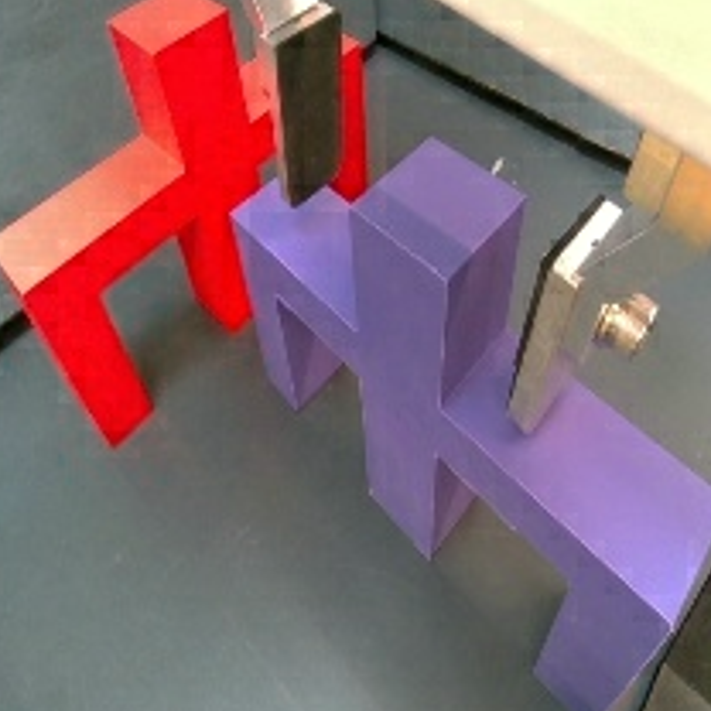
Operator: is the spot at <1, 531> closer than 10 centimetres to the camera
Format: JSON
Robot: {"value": false}
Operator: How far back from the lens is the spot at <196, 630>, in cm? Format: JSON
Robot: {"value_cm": 18.2}
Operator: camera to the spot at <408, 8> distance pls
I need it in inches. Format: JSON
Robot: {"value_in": 13.9}
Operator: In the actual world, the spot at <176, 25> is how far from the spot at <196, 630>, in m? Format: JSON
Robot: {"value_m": 0.154}
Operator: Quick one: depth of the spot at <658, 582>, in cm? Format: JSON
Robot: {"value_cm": 11.0}
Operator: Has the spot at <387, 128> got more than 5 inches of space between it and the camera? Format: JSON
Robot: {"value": true}
